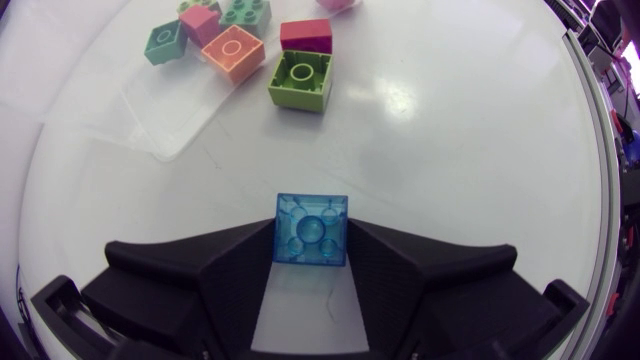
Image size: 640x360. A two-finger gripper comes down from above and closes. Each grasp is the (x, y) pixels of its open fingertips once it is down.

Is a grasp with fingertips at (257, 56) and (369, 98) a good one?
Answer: No

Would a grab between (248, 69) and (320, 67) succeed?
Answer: No

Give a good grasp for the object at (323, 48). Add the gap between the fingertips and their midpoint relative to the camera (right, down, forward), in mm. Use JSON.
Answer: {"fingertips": [[271, 65], [345, 63]], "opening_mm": 50, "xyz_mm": [-2, -66, 142]}

